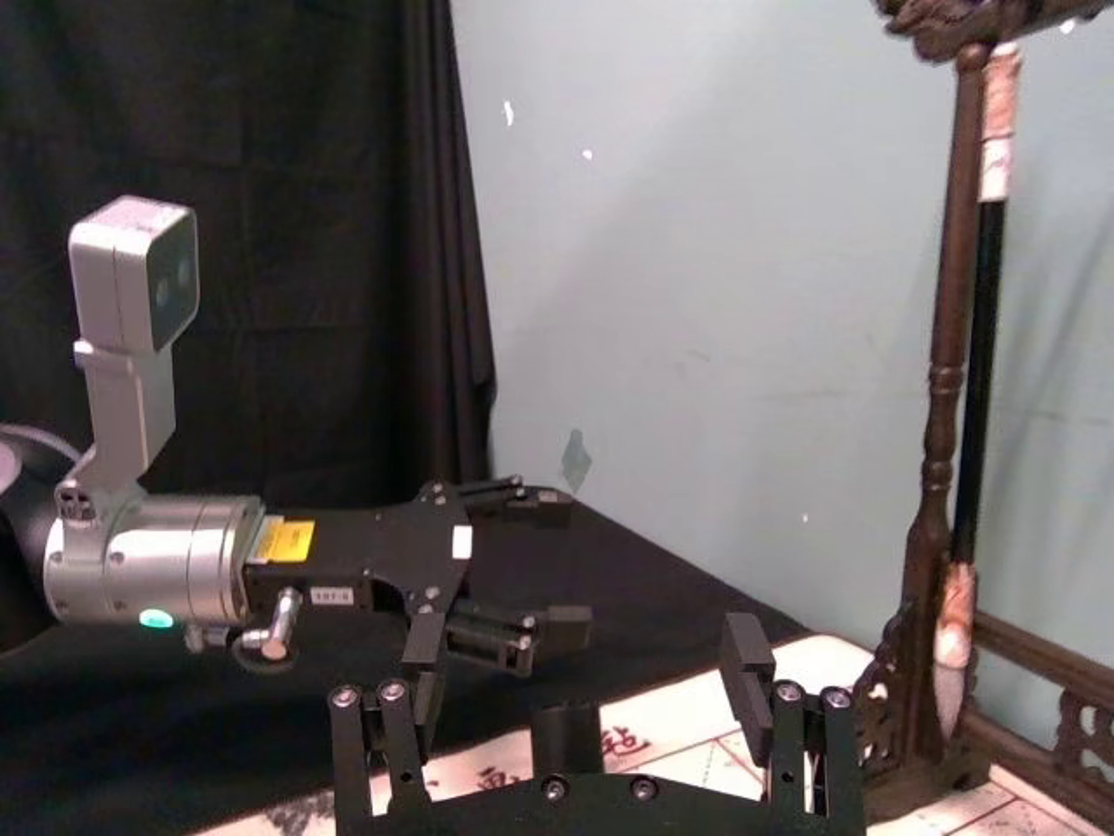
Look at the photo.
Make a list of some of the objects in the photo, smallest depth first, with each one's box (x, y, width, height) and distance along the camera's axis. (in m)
1. calligraphy brush: [933, 44, 89, 696]; 0.272 m
2. black curtain: [0, 0, 494, 507]; 0.848 m

